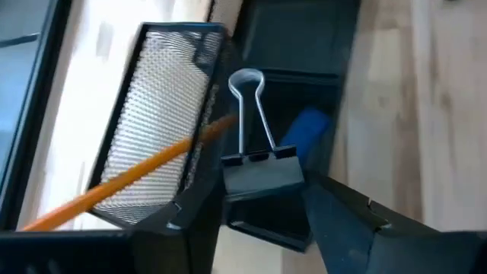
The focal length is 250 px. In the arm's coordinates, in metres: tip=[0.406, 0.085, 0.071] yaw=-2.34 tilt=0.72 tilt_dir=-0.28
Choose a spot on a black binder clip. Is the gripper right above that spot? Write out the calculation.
Black binder clip: pixel (260, 174)
Spot straight below the gripper: (267, 182)
Offset right in the image ~ 0.001 m
Offset up in the image ~ 0.002 m
Image right, in the arm's axes = (cos(yaw), sin(yaw)) = (cos(-2.34), sin(-2.34)) = (-0.696, -0.718)
Image up, in the arm's axes = (-sin(yaw), cos(yaw)) = (0.718, -0.696)
Move = offset right * image right + offset up * image up = 0.001 * (-0.696, -0.718) + 0.002 * (0.718, -0.696) = (0.001, -0.002) m
Goal = tip + move = (0.406, 0.085) + (0.001, -0.002) = (0.407, 0.083) m
Distance to move = sqrt(0.001**2 + (-0.002)**2) = 0.002 m
Lined up (within 0.02 m)? 0.002 < 0.02, so yes
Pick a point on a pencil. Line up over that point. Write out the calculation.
Pencil: pixel (130, 179)
Spot straight below the gripper: (267, 182)
Offset right in the image ~ -0.063 m
Offset up in the image ~ 0.002 m
Image right, in the arm's axes = (cos(yaw), sin(yaw)) = (cos(-2.34), sin(-2.34)) = (-0.696, -0.718)
Image up, in the arm's axes = (-sin(yaw), cos(yaw)) = (0.718, -0.696)
Move = offset right * image right + offset up * image up = -0.063 * (-0.696, -0.718) + 0.002 * (0.718, -0.696) = (0.045, 0.044) m
Goal = tip + move = (0.406, 0.085) + (0.045, 0.044) = (0.451, 0.129) m
Distance to move = sqrt(0.045**2 + 0.044**2) = 0.063 m
Lined up before moving (within 0.02 m)? 0.063 >= 0.02, so no
